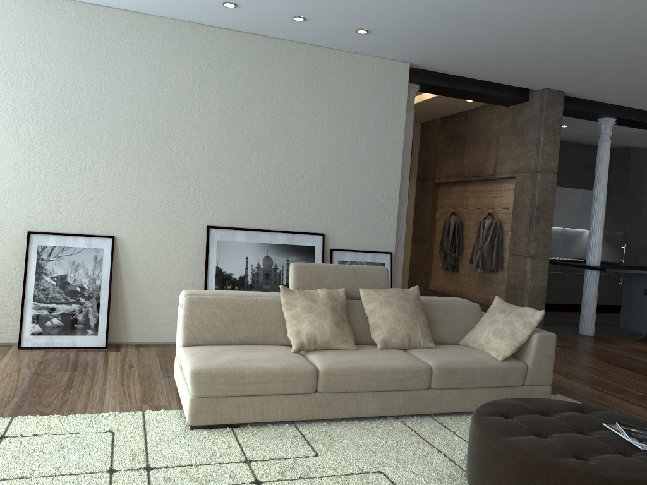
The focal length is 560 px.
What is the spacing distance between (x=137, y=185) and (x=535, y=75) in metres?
4.28

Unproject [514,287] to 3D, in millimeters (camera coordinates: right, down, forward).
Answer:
(2330, 551, 6831)

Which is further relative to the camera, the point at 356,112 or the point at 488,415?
the point at 356,112

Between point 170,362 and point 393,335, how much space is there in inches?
75.5

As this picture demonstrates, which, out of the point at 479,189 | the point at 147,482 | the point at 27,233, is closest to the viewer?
the point at 147,482

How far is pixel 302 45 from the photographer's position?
552cm

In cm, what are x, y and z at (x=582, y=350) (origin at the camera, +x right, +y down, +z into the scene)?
(297, 124, 643)

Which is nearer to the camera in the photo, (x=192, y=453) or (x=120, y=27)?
(x=192, y=453)

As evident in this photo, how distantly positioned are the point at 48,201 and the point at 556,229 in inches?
346

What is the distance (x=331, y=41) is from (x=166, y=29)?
60.4 inches

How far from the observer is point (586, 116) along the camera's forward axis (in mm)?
7375

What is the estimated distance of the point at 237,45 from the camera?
5.31m

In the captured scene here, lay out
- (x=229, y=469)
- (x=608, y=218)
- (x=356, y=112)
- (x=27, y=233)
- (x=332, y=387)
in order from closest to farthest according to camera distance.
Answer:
(x=229, y=469) < (x=332, y=387) < (x=27, y=233) < (x=356, y=112) < (x=608, y=218)

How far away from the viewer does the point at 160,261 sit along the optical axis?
5.20m

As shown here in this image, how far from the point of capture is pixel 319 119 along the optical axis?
562cm

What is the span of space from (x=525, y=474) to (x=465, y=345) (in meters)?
1.97

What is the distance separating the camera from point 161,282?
5.21 meters

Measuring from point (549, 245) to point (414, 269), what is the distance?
281cm

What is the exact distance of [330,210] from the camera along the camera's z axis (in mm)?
5720

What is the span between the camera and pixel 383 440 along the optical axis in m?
3.24

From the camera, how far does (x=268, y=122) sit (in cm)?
545

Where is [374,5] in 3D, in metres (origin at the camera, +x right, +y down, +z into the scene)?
(0.41, -1.88, 4.43)

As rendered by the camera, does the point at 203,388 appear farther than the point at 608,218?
No
